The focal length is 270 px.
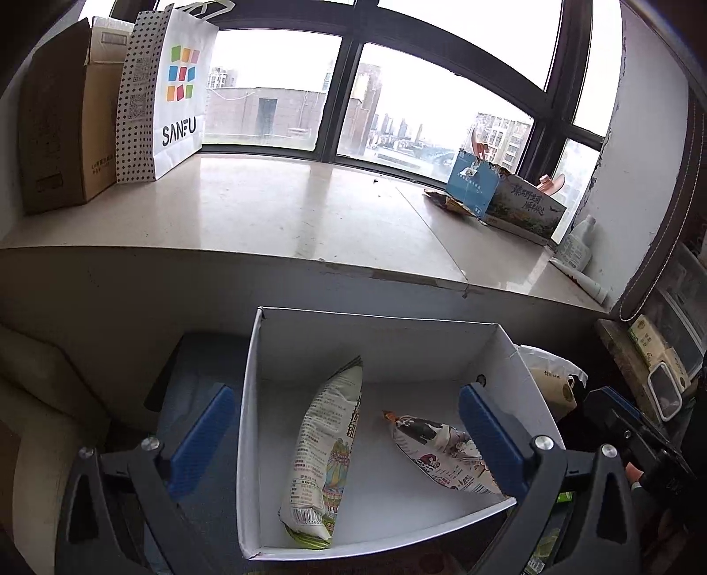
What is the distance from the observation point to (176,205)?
337 mm

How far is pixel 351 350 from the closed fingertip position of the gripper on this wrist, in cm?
15.8

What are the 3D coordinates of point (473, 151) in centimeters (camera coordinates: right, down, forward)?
(36.3, -45.4, 63.9)

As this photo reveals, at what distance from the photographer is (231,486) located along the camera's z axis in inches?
8.19

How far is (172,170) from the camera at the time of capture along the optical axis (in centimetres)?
46.2

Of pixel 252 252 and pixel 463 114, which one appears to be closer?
pixel 252 252

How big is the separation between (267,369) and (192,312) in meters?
0.133

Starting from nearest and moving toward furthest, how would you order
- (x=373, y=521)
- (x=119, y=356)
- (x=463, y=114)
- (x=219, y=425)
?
1. (x=219, y=425)
2. (x=373, y=521)
3. (x=119, y=356)
4. (x=463, y=114)

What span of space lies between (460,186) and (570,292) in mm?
431

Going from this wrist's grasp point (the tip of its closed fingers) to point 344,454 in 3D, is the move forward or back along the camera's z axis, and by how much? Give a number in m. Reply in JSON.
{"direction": "forward", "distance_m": 0.096}

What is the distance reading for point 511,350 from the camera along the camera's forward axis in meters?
0.282

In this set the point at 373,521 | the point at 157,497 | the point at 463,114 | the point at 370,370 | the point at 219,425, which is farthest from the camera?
the point at 463,114

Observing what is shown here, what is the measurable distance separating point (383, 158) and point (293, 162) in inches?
11.58

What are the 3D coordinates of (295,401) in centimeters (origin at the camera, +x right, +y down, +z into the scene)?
(-6.2, 10.9, 29.8)

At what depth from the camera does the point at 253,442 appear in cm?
20.9

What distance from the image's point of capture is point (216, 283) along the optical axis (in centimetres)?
29.5

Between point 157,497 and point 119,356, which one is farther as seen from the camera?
point 119,356

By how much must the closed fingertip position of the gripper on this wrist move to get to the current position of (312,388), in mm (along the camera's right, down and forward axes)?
(-43, 63, 185)

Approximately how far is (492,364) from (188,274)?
39.2cm

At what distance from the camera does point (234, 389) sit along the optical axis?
0.295 m

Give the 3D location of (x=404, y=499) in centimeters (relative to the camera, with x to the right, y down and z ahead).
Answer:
(5.8, 20.2, 23.0)

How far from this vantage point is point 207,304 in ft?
1.021

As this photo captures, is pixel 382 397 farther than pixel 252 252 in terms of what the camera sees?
Yes

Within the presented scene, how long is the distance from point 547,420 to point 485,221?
548 mm

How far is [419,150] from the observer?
2.421 feet

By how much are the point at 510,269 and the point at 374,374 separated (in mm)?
331

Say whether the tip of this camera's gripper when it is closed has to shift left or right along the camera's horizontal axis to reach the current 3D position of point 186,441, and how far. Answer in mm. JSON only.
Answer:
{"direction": "left", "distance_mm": 49}
